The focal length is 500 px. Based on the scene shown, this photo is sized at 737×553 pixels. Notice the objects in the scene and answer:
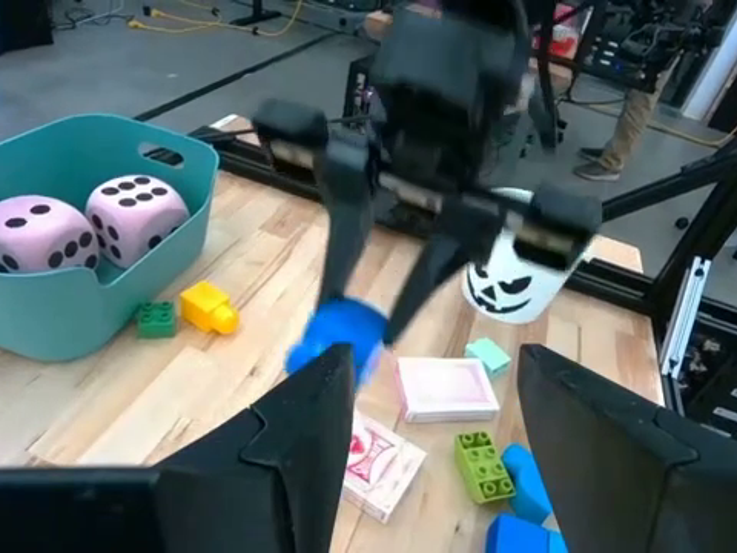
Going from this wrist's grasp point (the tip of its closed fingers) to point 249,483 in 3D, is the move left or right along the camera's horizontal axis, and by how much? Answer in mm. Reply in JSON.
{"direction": "left", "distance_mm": 28}

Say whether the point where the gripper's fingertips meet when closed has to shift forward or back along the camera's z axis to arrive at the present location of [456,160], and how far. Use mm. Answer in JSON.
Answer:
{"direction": "forward", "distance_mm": 137}

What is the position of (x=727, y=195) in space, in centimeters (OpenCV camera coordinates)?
(41.2, -9.3, 54.5)

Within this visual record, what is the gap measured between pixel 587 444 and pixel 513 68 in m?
0.17

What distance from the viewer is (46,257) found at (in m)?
0.47

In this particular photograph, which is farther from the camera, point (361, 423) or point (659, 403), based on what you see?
point (659, 403)

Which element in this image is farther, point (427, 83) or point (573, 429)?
point (427, 83)

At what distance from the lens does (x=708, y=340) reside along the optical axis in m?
0.65

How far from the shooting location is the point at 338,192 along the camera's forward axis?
25.1 cm

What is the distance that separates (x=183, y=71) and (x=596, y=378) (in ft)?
12.07

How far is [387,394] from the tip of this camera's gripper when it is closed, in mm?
395

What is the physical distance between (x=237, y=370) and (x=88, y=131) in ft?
1.11

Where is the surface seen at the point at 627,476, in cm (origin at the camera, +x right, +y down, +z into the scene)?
(3.4, 2.7, 6.3)

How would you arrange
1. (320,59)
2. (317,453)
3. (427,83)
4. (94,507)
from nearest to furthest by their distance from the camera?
(94,507) → (317,453) → (427,83) → (320,59)

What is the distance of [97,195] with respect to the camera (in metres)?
0.53

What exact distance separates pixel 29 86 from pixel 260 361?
302.6cm

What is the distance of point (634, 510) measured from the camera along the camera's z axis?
0.06 m

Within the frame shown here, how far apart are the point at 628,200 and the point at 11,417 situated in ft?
2.18

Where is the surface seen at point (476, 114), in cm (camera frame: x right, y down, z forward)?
(4.7, -7.0, 21.3)

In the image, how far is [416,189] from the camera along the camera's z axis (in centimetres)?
25.6

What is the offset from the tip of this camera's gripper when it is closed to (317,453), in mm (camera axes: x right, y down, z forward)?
(-24, 6, -35)

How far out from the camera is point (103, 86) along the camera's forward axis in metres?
2.89

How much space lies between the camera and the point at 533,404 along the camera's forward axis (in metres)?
0.09

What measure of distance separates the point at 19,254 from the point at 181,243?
14.1 centimetres

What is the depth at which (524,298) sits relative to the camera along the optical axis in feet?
1.88

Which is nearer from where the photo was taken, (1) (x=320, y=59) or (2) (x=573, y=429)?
(2) (x=573, y=429)

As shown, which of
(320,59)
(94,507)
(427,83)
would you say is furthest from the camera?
(320,59)
